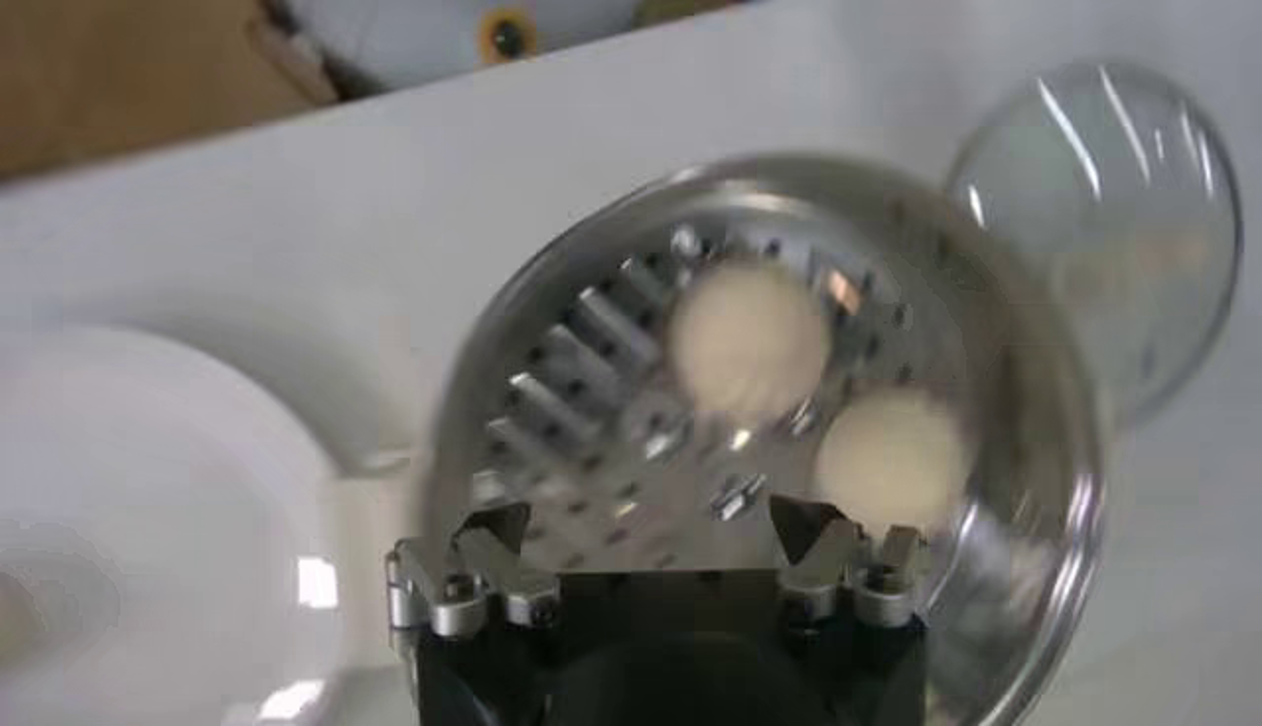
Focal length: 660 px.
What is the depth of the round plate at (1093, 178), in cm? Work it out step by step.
Real span ~ 26.3 cm
Edge pixels: (1027, 87), (1212, 338)
Span in the image = sqrt((1212 - 1027)**2 + (338 - 87)**2) = 312 px
Depth = focal length * real span / span in the image = 660 * 26.3 / 312 = 55.6 cm
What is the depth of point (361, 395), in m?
0.439
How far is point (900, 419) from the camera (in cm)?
31.6
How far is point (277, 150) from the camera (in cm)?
41.5
